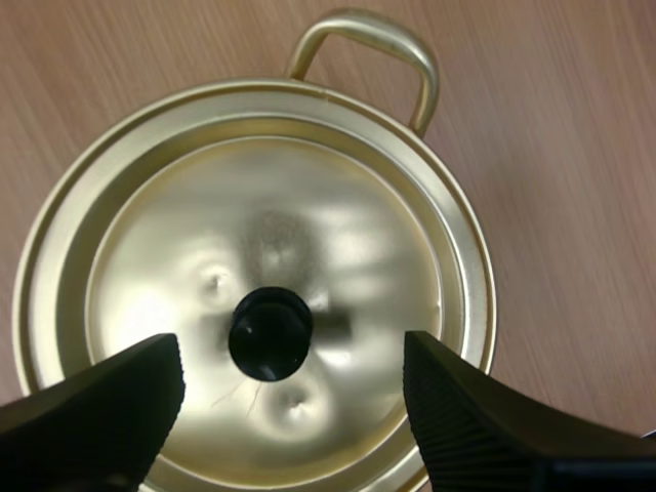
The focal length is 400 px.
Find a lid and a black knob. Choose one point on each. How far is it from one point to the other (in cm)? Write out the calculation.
Lid: pixel (277, 199), depth ≈ 14.8 cm
Black knob: pixel (270, 337), depth ≈ 12.2 cm
Difference across the image ≈ 4.5 cm
Depth difference = 14.8 - 12.2 = 2.6 cm
Distance = √(difference across the image² + depth difference²) = √(4.5² + 2.6²) = 5.2 cm
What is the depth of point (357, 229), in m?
0.151
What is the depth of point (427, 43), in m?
0.219
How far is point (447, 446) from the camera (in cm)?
8.3
